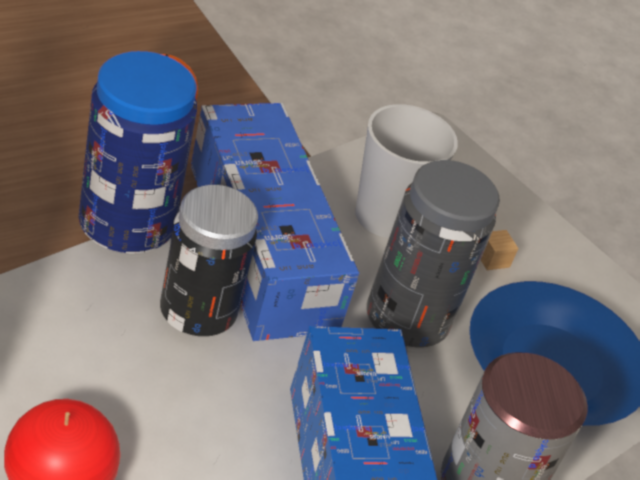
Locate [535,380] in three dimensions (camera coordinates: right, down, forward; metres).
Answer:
(0.146, 0.095, 0.845)

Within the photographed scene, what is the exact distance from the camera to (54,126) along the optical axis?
109.7 cm

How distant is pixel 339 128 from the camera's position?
2.320m

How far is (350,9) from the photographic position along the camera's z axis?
2621mm

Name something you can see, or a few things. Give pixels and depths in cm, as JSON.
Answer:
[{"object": "cup", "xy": [392, 170], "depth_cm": 102.3}, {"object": "cube", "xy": [499, 251], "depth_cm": 106.7}]

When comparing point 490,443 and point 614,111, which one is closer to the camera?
point 490,443

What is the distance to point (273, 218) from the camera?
3.171 feet

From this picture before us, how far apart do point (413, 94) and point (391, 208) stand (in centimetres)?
142.3

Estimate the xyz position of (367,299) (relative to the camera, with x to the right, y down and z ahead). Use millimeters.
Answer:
(39, 49, 1024)

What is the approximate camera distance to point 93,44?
1194 mm

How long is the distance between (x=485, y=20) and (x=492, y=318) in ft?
5.847

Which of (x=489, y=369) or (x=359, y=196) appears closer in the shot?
(x=489, y=369)

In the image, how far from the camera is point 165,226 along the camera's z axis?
3.265 ft

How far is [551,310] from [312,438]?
0.282 metres

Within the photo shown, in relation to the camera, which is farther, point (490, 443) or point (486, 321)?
point (486, 321)

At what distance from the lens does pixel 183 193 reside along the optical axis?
1069 millimetres

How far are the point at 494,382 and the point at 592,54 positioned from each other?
1983 mm

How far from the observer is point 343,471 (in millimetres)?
803
